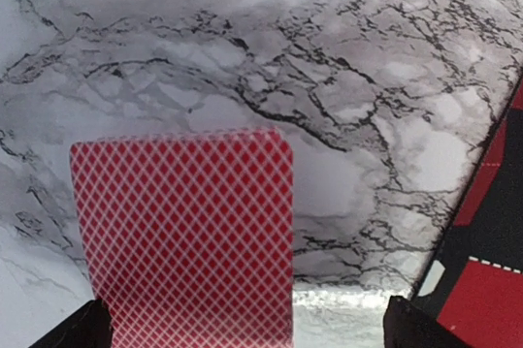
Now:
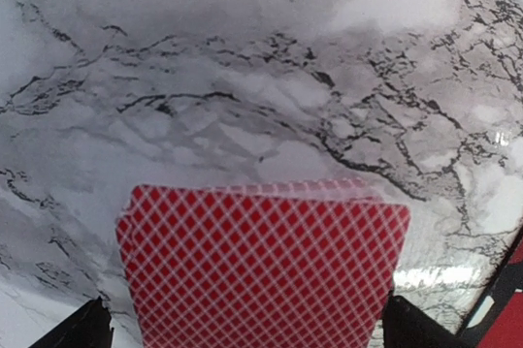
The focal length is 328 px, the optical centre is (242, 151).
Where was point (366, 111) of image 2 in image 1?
[277, 69]
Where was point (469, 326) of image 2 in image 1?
[419, 294]
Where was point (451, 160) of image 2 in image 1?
[368, 113]
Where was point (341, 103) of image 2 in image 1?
[254, 62]
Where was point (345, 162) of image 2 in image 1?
[262, 112]
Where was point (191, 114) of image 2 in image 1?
[137, 76]
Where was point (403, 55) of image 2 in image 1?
[309, 21]
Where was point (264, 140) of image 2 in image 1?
[192, 94]
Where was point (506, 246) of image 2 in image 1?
[448, 207]
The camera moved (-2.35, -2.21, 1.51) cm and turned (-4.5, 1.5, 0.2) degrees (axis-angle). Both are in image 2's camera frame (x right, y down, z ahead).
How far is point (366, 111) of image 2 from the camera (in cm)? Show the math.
In image 1: (277, 69)
Lens distortion: too large to triangulate
Depth ≈ 7.9 cm
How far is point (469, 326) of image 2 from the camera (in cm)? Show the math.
In image 1: (419, 294)
Lens distortion: too large to triangulate
Depth ≈ 9.3 cm
